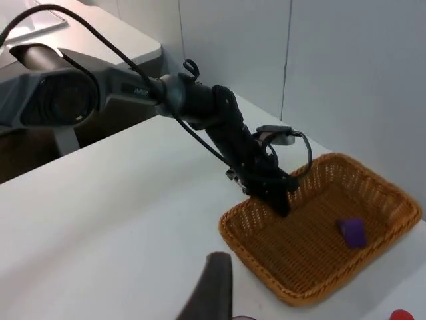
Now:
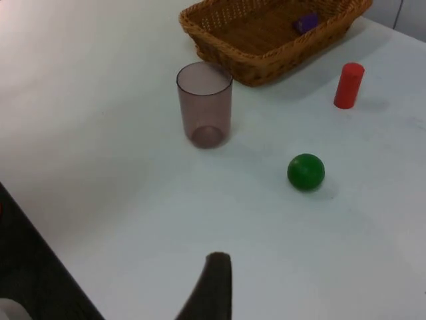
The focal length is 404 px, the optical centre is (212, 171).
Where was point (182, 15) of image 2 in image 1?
[221, 222]
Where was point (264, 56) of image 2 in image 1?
[307, 294]
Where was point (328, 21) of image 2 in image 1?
[375, 244]
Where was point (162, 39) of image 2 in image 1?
[202, 228]
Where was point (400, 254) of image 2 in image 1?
out of view
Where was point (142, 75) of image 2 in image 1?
[179, 279]
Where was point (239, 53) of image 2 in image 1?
[280, 286]
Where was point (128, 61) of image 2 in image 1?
[165, 258]
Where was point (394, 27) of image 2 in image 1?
out of view
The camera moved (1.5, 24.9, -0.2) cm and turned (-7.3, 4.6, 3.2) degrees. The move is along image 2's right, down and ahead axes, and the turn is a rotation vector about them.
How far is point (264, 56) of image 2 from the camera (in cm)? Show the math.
Same point in image 1: (307, 294)
Lens distortion: small
Without the rotation = (307, 294) rotated by (7.3, -4.6, -3.2) degrees = (276, 234)
Disparity in y = 234 - 56 = 178 px
Pixels from centre = 234 - 171 = 63 px
Depth = (focal length · move down - pixels from centre · move ahead) / disparity = (404 · 24.9 - 63 · (-0.2)) / 178 = (10059.6 - (-12.6)) / 178 = 10072.2 / 178 = 56.6 cm
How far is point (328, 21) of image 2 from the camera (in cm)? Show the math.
Same point in image 1: (375, 244)
Lens distortion: small
Without the rotation = (375, 244) rotated by (7.3, -4.6, -3.2) degrees = (339, 183)
Disparity in y = 183 - 21 = 162 px
Pixels from centre = 183 - 171 = 12 px
Depth = (focal length · move down - pixels from centre · move ahead) / disparity = (404 · 24.9 - 12 · (-0.2)) / 162 = (10059.6 - (-2.4)) / 162 = 10062 / 162 = 62.1 cm
